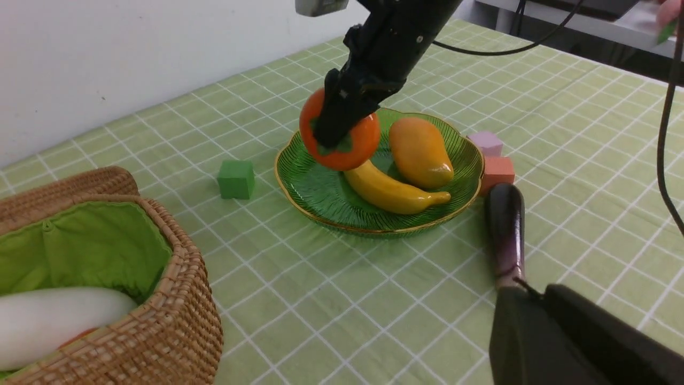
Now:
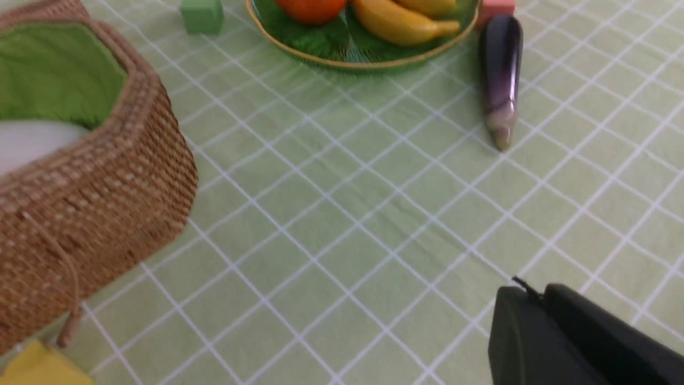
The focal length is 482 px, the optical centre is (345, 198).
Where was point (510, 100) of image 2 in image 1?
[517, 266]
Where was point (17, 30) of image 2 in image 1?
[79, 211]
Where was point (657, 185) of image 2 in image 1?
hidden
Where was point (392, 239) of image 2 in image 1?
out of view
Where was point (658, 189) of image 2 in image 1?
hidden
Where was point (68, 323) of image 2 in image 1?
out of view
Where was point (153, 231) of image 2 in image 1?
out of view
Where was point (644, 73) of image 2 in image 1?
[643, 239]
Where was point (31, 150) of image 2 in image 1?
[74, 317]
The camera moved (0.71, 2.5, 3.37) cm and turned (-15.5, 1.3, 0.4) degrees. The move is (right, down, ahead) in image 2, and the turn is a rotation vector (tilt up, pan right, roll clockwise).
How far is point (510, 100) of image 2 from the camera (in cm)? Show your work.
Same point in image 1: (517, 266)
Lens distortion: small
Without the rotation = (517, 266) rotated by (15.5, -1.3, -0.4) degrees = (505, 134)
Shift in y = 134 − 100 = 34 px
Pixels from centre = 134 − 198 = -64 px
Depth = (focal length × move down − pixels from centre × move ahead) / shift = (482 × 2.5 − (-64) × 3.37) / 34 = (1205 − (-215.68)) / 34 = 1420.68 / 34 = 41.8 cm
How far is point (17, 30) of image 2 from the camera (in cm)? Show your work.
Same point in image 1: (79, 211)
Lens distortion: small
Without the rotation = (79, 211) rotated by (15.5, -1.3, -0.4) degrees = (56, 80)
Shift in y = 80 − 30 = 50 px
Pixels from centre = 80 − 198 = -118 px
Depth = (focal length × move down − pixels from centre × move ahead) / shift = (482 × 2.5 − (-118) × 3.37) / 50 = (1205 − (-397.66)) / 50 = 1602.66 / 50 = 32.1 cm
